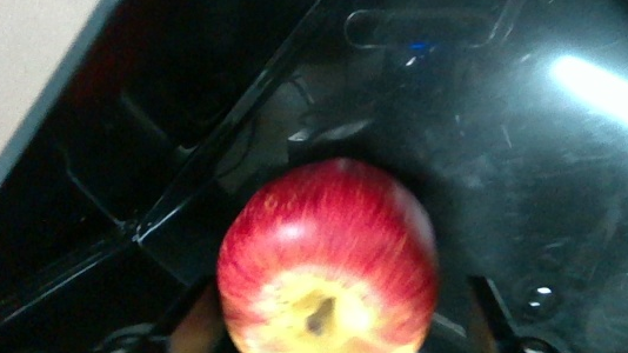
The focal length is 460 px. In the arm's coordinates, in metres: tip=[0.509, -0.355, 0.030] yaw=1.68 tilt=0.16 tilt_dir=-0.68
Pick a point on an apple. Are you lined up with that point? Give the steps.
Apple: pixel (327, 267)
Going straight down, the gripper lands at: (343, 306)
Offset right in the picture ≈ 0.004 m
Offset up in the picture ≈ 0.037 m
Picture right, in the arm's axes = (cos(yaw), sin(yaw)) = (cos(1.68), sin(1.68)) = (-0.109, 0.994)
Picture up, in the arm's axes = (-sin(yaw), cos(yaw)) = (-0.994, -0.109)
Move = offset right × picture right + offset up × picture up = 0.004 × (-0.109, 0.994) + 0.037 × (-0.994, -0.109) = (-0.037, 0.000) m
Goal = tip + move = (0.509, -0.355) + (-0.037, 0.000) = (0.472, -0.355) m
Length of the move = √((-0.037)² + 0.000²) = 0.037 m
Lined up (within 0.02 m)? 0.037 ≥ 0.02, so no
